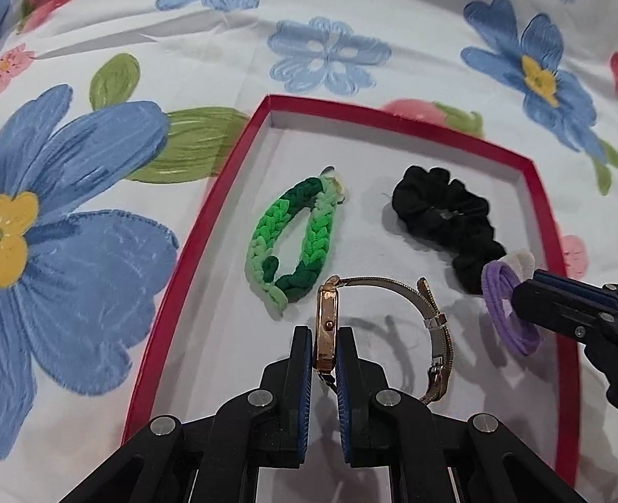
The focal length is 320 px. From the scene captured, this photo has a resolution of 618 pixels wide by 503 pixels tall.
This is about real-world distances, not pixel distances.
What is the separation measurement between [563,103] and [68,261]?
0.578 meters

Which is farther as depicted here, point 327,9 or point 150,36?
point 327,9

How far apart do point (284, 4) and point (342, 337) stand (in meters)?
0.311

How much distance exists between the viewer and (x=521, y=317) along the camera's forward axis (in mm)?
117

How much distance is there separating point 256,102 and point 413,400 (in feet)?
0.749

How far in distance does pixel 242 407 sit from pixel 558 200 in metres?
0.291

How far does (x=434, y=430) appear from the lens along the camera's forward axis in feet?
0.210

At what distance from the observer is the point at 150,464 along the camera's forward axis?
0.169ft

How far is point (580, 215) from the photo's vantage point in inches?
8.37

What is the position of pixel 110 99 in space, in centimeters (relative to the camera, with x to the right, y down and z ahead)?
(-16.0, -12.1, 19.7)

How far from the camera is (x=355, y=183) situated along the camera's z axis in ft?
0.663

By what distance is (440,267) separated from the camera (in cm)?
17.6

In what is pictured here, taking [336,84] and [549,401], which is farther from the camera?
[336,84]

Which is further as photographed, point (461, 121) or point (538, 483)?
point (461, 121)

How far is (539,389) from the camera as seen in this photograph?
0.135 meters

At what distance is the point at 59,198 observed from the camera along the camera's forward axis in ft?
0.516

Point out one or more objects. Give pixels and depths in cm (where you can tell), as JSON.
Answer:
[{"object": "red-rimmed box", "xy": [212, 221], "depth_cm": 16.2}, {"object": "black scrunchie", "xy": [449, 221], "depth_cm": 17.2}, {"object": "rose-gold watch", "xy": [326, 324], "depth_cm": 11.5}, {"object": "green braided band", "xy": [294, 240]}, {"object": "purple hair tie", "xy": [505, 309]}]

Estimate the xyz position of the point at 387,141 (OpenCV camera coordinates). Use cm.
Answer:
(5.7, -8.1, 21.8)
